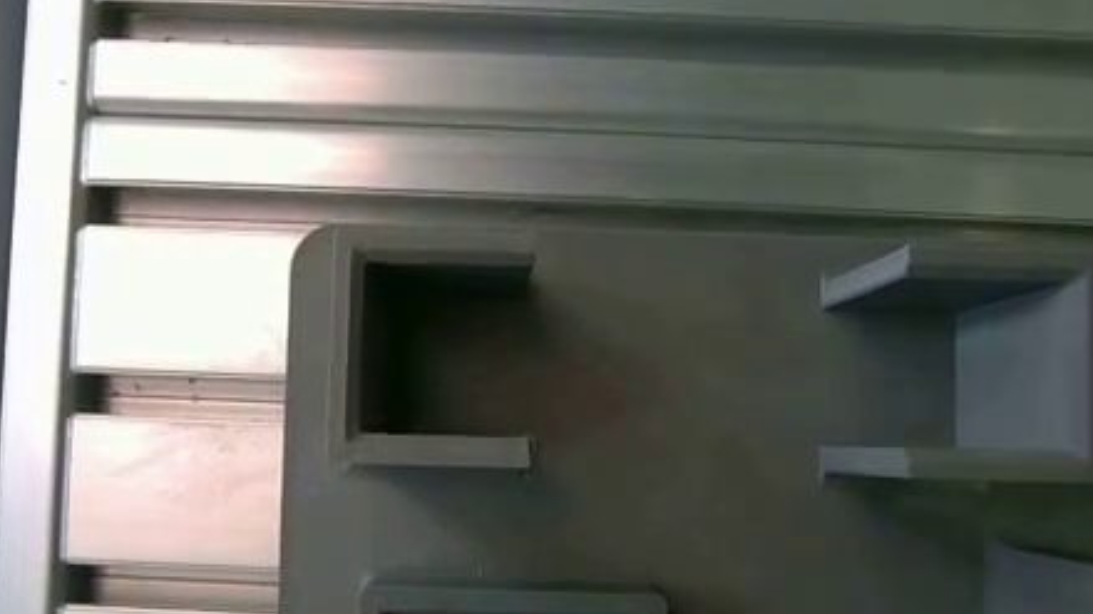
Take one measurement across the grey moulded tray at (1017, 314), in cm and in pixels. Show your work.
Actual size ≈ 3.8 cm
Opposite edges: (962, 244), (962, 478)
Size in the image = 478 - 244 = 234 px
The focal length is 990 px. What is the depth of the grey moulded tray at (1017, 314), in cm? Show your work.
Distance from the camera = focal length × actual size / size in the image = 990 × 3.8 / 234 = 16.1 cm
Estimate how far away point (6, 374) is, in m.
0.207
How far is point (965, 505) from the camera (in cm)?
19.7
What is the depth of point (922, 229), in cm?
20.7
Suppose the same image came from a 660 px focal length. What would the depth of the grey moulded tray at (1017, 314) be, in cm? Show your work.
Distance from the camera = focal length × actual size / size in the image = 660 × 3.8 / 234 = 10.7 cm
